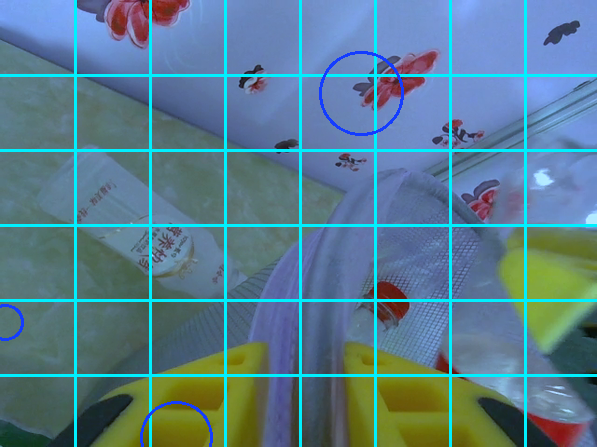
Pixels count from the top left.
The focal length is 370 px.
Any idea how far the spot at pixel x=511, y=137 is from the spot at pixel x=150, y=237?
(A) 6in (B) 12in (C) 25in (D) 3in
C
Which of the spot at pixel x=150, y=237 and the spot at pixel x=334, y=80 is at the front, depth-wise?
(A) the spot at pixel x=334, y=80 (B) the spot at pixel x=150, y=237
B
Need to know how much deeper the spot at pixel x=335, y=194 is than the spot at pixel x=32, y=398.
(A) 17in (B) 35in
A
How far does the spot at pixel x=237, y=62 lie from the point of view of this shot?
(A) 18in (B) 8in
A
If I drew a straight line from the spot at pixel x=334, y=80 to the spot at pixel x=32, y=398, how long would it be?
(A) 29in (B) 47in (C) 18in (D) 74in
C
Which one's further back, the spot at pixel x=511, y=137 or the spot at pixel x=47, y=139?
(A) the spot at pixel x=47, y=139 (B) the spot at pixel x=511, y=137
B
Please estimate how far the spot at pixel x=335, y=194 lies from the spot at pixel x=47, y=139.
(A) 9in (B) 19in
B
